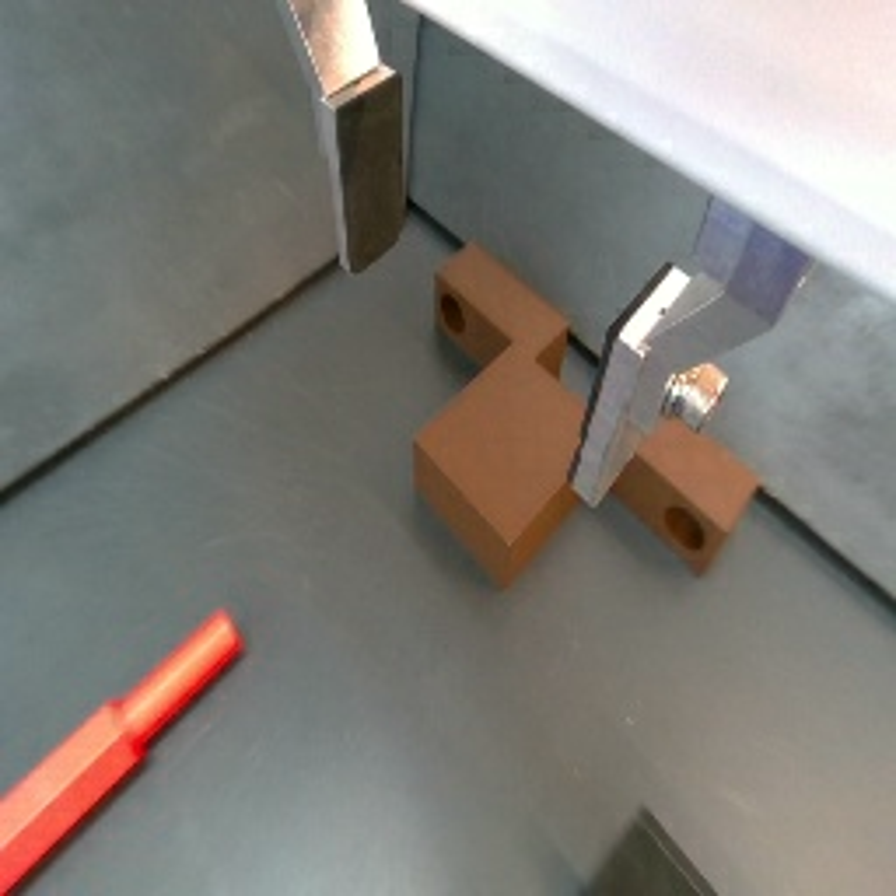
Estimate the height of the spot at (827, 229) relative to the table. 188 millimeters.
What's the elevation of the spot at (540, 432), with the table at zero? 30 millimeters.
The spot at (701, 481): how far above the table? 30 millimeters.
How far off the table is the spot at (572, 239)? 31 millimeters.
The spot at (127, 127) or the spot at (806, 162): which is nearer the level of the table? The spot at (127, 127).
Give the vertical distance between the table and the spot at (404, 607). 0 millimeters.
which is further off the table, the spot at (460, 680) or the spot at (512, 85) The spot at (512, 85).
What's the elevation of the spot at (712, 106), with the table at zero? 192 millimeters.
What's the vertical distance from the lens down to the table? 223 millimeters.
